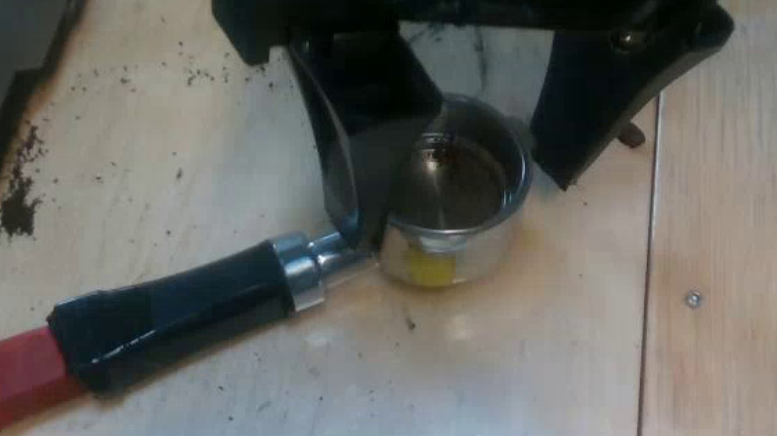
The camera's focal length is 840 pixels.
Question: Suppose a calibration error shifted a marker from the small screw located at (x=693, y=299) to the dark handle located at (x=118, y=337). In which direction is the shift, right or left?
(A) left
(B) right
Answer: (A)

Question: Tap the dark handle on its side farthest from the small screw located at (x=693, y=299). Does it scoot left or right as the camera sees it?
(A) left
(B) right
Answer: (B)

